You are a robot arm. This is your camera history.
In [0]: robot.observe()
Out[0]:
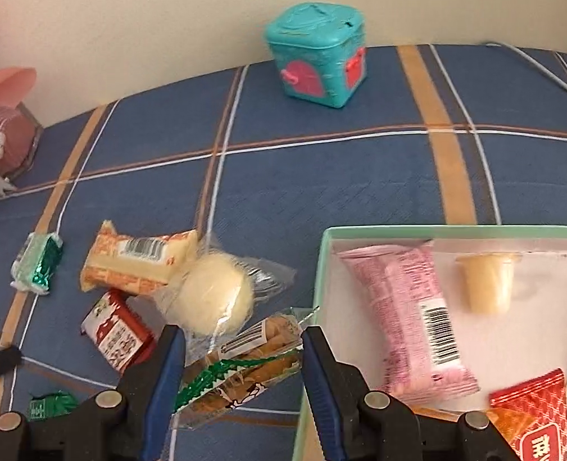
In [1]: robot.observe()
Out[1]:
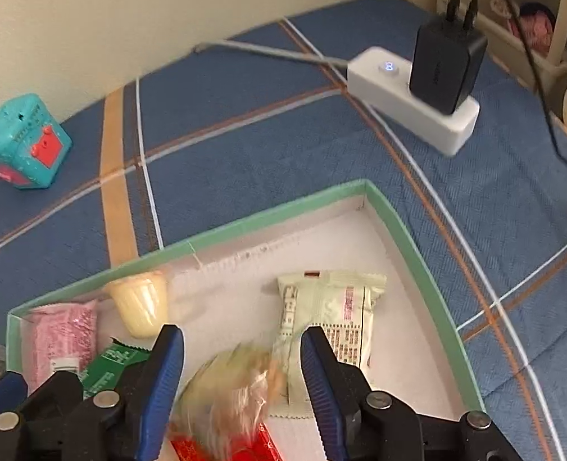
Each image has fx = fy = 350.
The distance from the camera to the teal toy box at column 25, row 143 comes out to 10.3 inches.
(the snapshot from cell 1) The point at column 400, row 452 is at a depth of 2.3 inches.
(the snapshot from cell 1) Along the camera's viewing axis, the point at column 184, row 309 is 8.5 inches out.
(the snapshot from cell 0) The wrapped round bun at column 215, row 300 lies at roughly 8.1 inches from the camera.
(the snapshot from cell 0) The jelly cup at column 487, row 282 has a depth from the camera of 7.4 inches.
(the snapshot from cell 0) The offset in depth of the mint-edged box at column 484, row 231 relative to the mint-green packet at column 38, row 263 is -3.0 inches.
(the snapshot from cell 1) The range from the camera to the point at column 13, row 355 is 7.5 inches.
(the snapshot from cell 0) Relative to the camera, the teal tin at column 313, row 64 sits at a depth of 11.1 inches.
